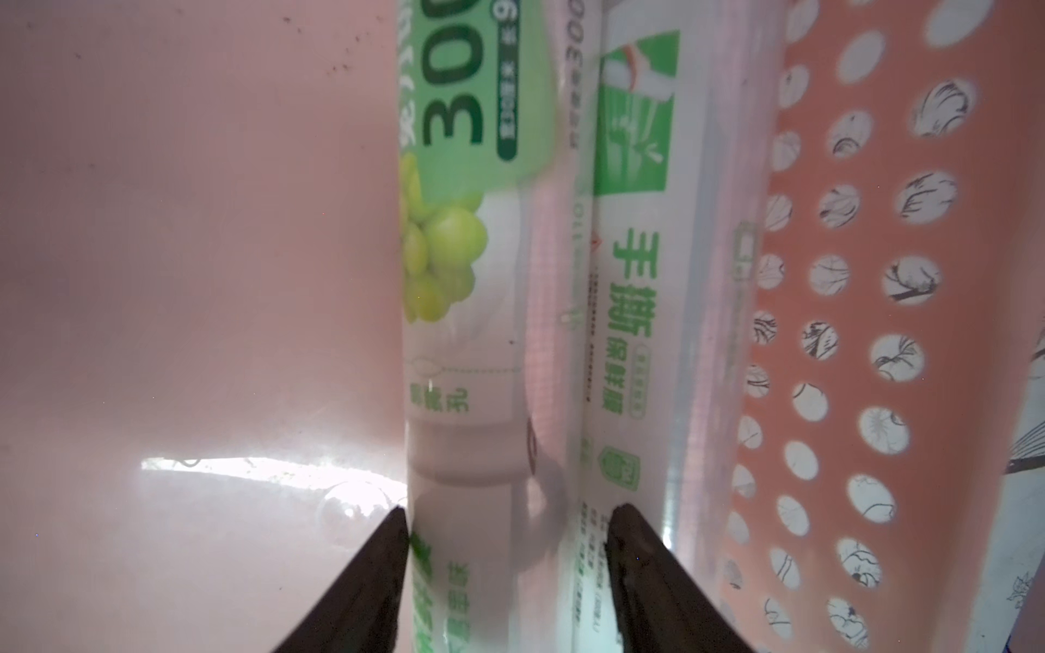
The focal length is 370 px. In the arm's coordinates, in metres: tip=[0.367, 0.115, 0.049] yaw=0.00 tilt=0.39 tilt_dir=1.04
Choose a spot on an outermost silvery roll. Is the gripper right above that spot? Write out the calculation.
Outermost silvery roll: pixel (498, 62)
Going straight down, the gripper lands at: (515, 529)
Gap right in the image ≈ -0.006 m
Gap up in the image ≈ 0.098 m
Image right, in the arm's axes = (cos(yaw), sin(yaw)) = (cos(0.00), sin(0.00)) = (1.000, 0.000)
Image up, in the arm's axes = (-sin(yaw), cos(yaw)) = (0.000, 1.000)
Move = gap right × image right + gap up × image up = -0.006 × (1.000, 0.000) + 0.098 × (0.000, 1.000) = (-0.006, 0.098) m
Target = tip + move = (0.367, 0.115) + (-0.006, 0.098) = (0.361, 0.213) m
Distance to move = √((-0.006)² + 0.098²) = 0.098 m
Lined up (within 0.02 m)? 0.098 ≥ 0.02, so no
